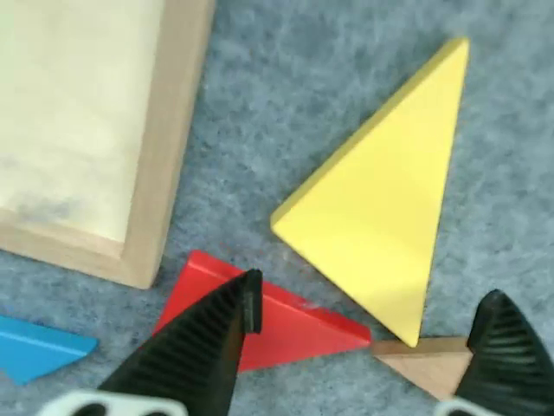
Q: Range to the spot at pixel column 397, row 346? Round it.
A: 14 cm.
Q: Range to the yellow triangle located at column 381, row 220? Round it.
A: 11 cm.
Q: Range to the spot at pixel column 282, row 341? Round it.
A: 13 cm.
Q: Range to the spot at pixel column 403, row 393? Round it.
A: 15 cm.
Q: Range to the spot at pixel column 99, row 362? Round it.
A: 15 cm.
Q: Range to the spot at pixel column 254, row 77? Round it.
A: 10 cm.
